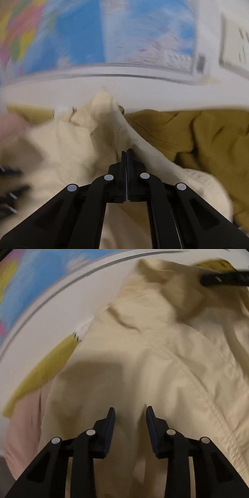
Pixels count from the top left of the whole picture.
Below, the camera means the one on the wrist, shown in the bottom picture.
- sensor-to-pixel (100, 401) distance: 106 mm
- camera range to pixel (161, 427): 73 mm
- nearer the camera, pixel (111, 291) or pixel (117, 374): pixel (117, 374)
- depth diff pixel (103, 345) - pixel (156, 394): 23 mm
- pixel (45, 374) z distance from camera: 231 mm
